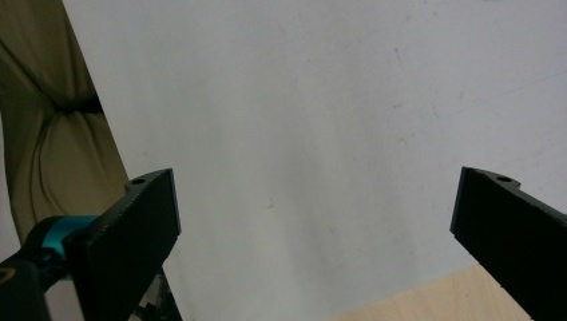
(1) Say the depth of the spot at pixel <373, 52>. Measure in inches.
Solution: 9.2in
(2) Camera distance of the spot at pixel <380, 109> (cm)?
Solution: 23.6cm
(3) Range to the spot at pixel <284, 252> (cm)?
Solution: 24.1cm
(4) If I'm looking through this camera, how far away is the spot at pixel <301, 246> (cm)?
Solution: 24.1cm
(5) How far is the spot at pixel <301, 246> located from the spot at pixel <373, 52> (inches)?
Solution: 6.6in
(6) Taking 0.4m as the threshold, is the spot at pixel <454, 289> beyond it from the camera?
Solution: no
